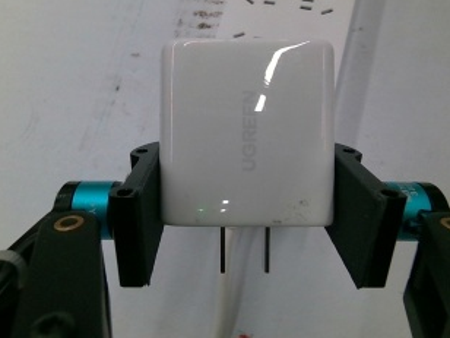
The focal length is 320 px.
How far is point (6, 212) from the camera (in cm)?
24.8
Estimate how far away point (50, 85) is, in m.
0.268
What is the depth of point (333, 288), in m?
0.200
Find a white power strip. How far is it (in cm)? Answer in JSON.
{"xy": [271, 12], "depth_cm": 21.8}
